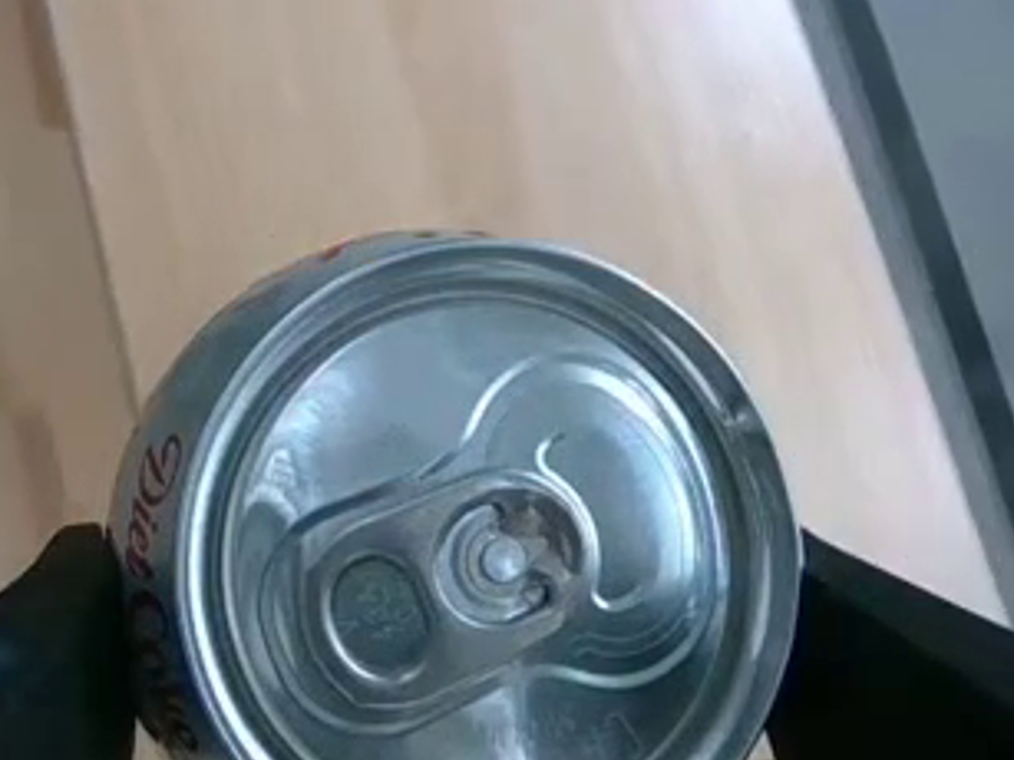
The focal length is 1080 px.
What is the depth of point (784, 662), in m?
0.092
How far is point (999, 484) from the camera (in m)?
1.548
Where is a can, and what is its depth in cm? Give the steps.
Pixel: (460, 603)
Edges: (129, 622), (791, 512)
Size in the image = sqrt((791 - 129)^2 + (622 - 512)^2) = 671 px
Real size ≈ 5.8 cm
Depth = focal length * real size / size in the image = 1080 * 5.8 / 671 = 9.3 cm
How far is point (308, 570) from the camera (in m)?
0.090
